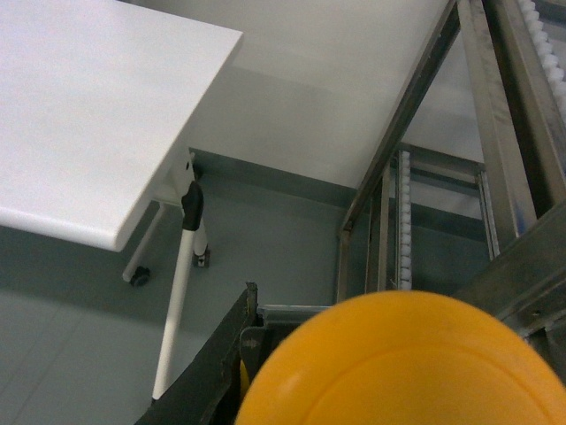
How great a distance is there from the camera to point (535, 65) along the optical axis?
512 millimetres

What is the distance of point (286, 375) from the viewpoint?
0.198 ft

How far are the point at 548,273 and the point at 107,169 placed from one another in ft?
1.44

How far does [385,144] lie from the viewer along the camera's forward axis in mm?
984

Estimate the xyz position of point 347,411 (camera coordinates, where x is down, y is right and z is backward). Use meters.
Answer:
(0.030, 0.009, -0.055)

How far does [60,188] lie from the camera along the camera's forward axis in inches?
14.18

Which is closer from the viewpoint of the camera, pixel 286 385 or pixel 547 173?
pixel 286 385

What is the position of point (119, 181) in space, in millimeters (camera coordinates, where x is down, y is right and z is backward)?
(-42, -179, -379)

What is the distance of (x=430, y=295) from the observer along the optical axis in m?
0.07

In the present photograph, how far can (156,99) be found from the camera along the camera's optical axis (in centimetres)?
48.2

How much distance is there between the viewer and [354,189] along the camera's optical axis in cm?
137.9

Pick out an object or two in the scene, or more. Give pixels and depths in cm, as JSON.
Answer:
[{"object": "yellow button", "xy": [398, 362], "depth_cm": 5.9}]

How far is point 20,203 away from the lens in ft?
1.12

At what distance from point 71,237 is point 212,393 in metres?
0.34

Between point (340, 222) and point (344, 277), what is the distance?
30.3 cm

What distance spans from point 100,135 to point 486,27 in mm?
644

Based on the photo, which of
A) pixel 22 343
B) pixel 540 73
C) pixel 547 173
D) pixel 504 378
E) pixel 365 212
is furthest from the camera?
pixel 365 212

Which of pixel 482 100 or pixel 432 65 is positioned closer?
pixel 482 100
